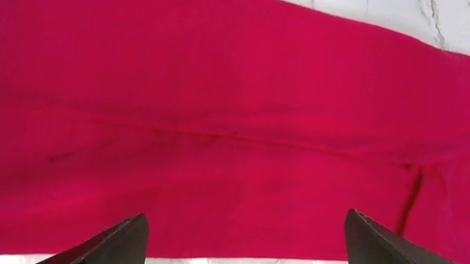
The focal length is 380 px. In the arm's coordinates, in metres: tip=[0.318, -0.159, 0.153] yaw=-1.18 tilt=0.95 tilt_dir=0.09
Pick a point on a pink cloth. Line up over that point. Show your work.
Pink cloth: pixel (113, 87)
Going straight down, the gripper lands at: (174, 204)
Offset right in the picture ≈ -0.042 m
Offset up in the picture ≈ 0.082 m
Picture right, in the arm's axes = (cos(yaw), sin(yaw)) = (cos(-1.18), sin(-1.18)) = (0.381, -0.925)
Picture up, in the arm's axes = (-sin(yaw), cos(yaw)) = (0.925, 0.381)
Move = offset right × picture right + offset up × picture up = -0.042 × (0.381, -0.925) + 0.082 × (0.925, 0.381) = (0.060, 0.070) m
Goal = tip + move = (0.318, -0.159) + (0.060, 0.070) = (0.378, -0.089) m
Distance to move = √(0.060² + 0.070²) = 0.092 m
Lined up before the move (within 0.02 m)? 0.092 ≥ 0.02, so no
